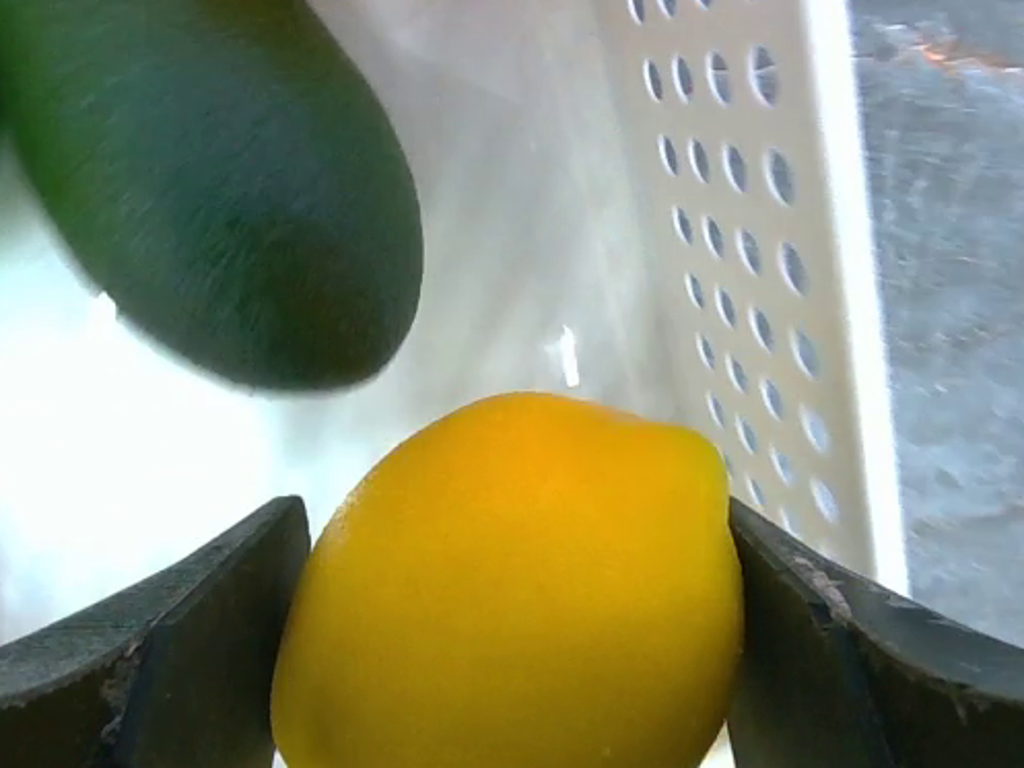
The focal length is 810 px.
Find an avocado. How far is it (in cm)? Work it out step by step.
Location: (211, 153)
Endpoints: (49, 209), (338, 47)
Size in pixels = √((338 − 49)² + (209 − 47)²) = 331 px
True size ≈ 5.3 cm
Distance = focal length × true size ÷ size in pixels = 810 × 5.3 ÷ 331 = 13.0 cm
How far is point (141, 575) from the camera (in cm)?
20.2
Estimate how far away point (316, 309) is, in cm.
13.5
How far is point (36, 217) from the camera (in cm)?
16.5
